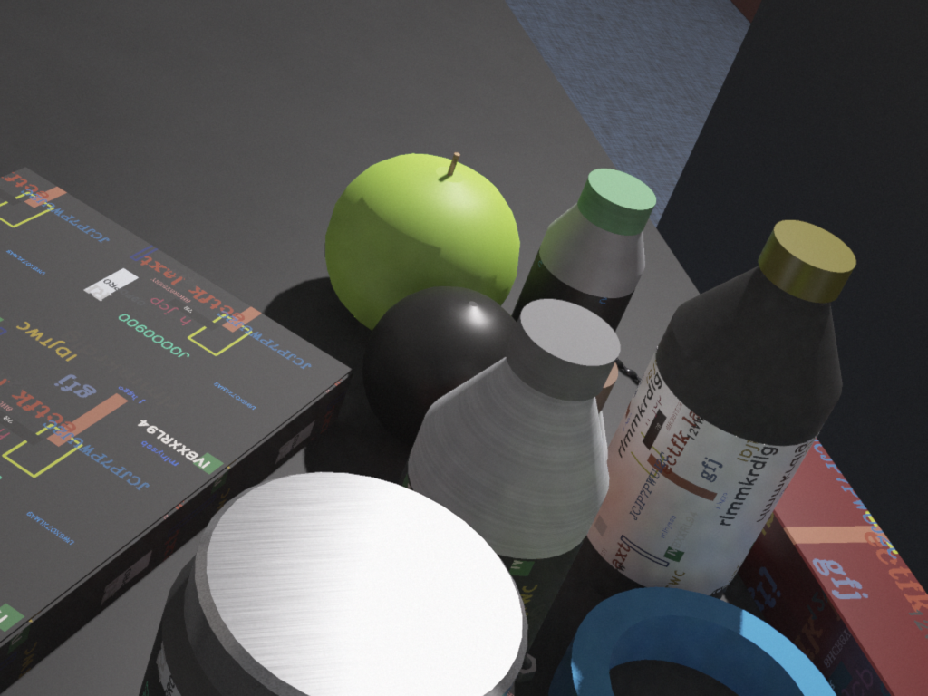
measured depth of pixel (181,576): 336 millimetres
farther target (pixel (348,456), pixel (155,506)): pixel (348,456)
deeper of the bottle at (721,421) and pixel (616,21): pixel (616,21)
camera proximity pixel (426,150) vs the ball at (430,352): the ball at (430,352)
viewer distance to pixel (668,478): 543 millimetres
